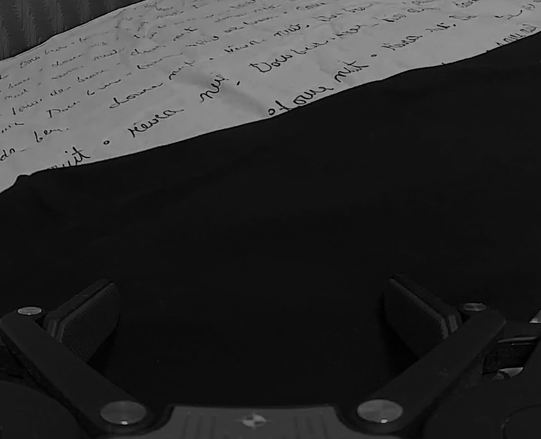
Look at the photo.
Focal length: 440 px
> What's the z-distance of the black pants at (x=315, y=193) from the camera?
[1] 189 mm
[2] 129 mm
1
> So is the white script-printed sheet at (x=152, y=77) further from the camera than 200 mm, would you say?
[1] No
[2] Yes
2
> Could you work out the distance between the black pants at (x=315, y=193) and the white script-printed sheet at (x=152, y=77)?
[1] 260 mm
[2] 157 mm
1
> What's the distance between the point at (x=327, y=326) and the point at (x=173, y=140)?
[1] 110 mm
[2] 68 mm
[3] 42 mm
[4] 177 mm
4
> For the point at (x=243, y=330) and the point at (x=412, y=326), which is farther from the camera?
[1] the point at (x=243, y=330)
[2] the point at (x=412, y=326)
1
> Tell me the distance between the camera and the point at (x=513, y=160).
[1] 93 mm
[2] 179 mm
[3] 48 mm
2
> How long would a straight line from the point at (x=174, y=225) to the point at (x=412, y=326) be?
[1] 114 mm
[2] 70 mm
1
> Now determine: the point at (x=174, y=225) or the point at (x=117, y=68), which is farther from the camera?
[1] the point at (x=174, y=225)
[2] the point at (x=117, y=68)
2
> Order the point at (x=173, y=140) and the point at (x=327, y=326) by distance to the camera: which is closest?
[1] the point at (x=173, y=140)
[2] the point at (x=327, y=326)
2
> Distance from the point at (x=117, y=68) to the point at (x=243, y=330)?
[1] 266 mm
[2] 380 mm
2
